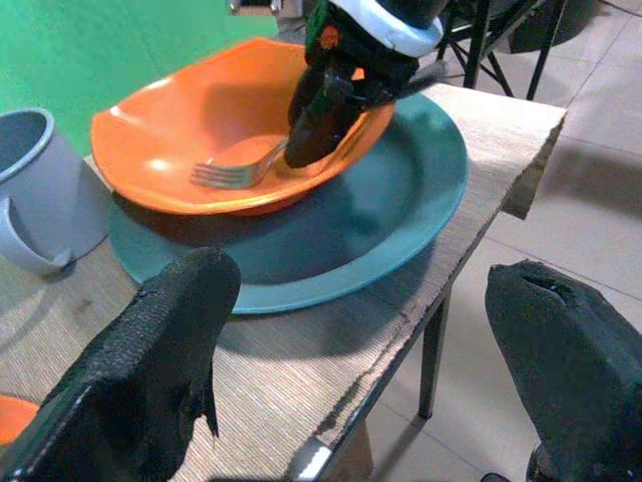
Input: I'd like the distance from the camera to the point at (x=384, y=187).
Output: Roughly 10.4 inches.
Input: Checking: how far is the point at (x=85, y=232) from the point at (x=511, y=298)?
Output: My estimate is 10.7 inches.
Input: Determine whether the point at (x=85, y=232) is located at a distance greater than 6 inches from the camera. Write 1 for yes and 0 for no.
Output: 1
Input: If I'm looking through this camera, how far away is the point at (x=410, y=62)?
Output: Approximately 7.5 inches.
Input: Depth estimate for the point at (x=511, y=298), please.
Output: 3.5 inches or so.
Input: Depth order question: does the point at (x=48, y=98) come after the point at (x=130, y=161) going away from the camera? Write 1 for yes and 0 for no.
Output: 1
